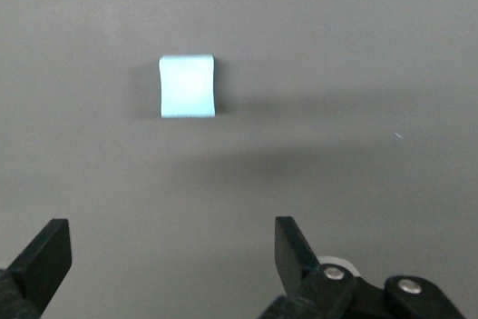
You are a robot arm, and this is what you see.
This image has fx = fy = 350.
In the gripper's camera frame, the direction toward the blue block is up.
